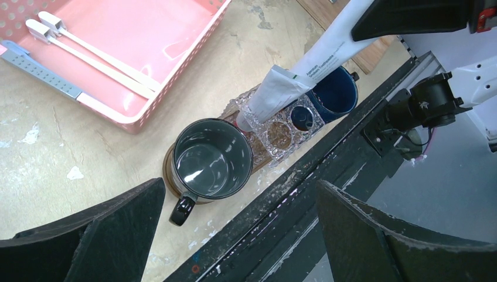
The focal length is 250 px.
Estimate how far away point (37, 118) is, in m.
0.323
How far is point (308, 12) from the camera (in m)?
0.561
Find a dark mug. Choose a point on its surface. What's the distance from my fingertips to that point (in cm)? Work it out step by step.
Where the fingertips would meet: at (239, 184), depth ~ 14.8 cm
Dark mug: at (211, 160), depth ~ 35.5 cm
Forward = object depth - fingertip depth = 35.5 - 14.8 = 20.7 cm
Right of the fingertips ~ -4.9 cm
Down from the fingertips ~ 0.1 cm
Distance = sqrt(forward**2 + right**2 + down**2) = sqrt(20.7**2 + (-4.9)**2 + 0.1**2) = 21.3 cm
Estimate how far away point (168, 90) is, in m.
0.378
